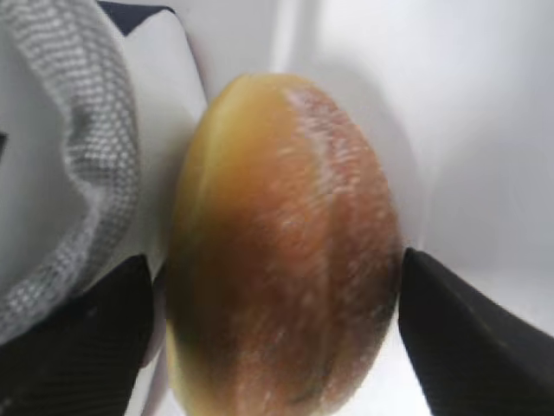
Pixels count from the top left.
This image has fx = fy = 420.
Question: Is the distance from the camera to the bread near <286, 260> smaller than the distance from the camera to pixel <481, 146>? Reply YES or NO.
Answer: YES.

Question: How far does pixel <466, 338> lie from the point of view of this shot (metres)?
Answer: 0.083 m.

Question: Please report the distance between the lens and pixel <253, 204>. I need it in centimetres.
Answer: 9.8 cm.

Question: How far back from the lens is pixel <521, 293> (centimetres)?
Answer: 12.8 cm.

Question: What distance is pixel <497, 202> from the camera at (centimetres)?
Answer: 13.1 cm.

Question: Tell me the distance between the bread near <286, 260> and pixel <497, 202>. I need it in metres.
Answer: 0.075 m.

